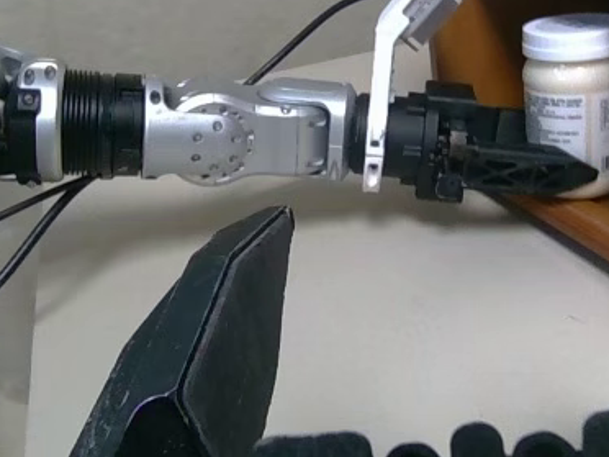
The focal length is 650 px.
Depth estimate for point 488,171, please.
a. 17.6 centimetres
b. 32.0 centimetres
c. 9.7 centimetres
b.
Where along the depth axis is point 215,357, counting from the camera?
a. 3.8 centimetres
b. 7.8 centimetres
b.
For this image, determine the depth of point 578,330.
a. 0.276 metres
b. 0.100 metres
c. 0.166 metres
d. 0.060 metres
a.
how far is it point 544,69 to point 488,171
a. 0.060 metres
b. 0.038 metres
a.
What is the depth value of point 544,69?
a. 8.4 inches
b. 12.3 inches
b.
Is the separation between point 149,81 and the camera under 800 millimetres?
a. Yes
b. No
a.
